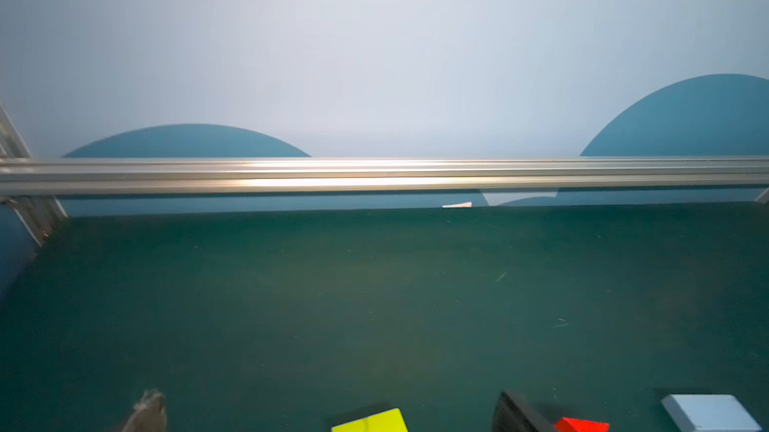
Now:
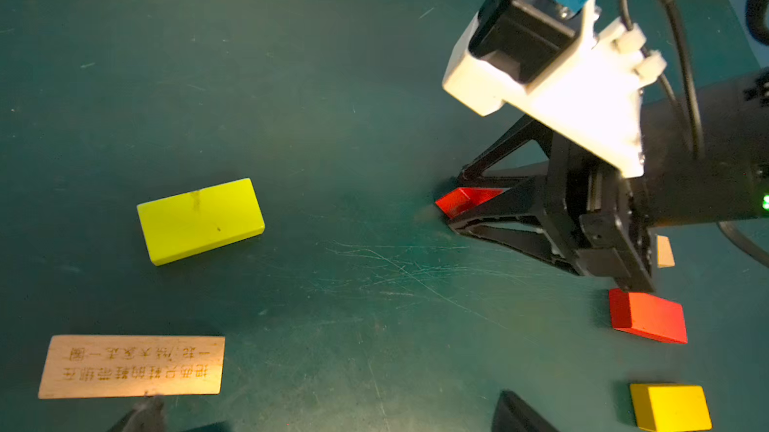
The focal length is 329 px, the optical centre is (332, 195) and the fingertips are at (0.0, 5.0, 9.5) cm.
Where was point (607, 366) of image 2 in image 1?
out of view
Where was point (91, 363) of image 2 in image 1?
out of view
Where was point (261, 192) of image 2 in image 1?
[408, 419]
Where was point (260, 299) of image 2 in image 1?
out of view
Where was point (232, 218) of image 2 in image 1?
out of view
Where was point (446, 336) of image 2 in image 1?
out of view
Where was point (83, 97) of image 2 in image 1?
[296, 354]
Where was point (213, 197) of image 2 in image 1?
[377, 422]
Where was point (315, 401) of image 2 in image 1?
out of view
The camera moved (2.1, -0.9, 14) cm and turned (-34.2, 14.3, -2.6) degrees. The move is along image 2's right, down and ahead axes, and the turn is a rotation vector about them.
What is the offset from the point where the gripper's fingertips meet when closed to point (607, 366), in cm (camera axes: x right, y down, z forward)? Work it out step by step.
In image 1: out of view, so can't triangulate
Estimated depth ≈ 24.0 cm
Right of the camera ≈ 20.2 cm
Down from the camera ≈ 11.7 cm
From the fingertips = (right, down, depth) - fingertips = (20.2, 11.7, 24.0) - (0.0, 5.0, 9.5) = (20.2, 6.7, 14.5) cm
Is that point where the fingertips would close? no
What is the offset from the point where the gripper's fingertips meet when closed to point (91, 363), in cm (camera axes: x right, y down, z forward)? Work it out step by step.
In image 1: out of view, so can't triangulate
Estimated depth ≈ 14.9 cm
Right of the camera ≈ -11.0 cm
Down from the camera ≈ 7.1 cm
From the fingertips = (right, down, depth) - fingertips = (-11.0, 7.1, 14.9) - (0.0, 5.0, 9.5) = (-11.0, 2.1, 5.4) cm
Is that point where the fingertips would close? no
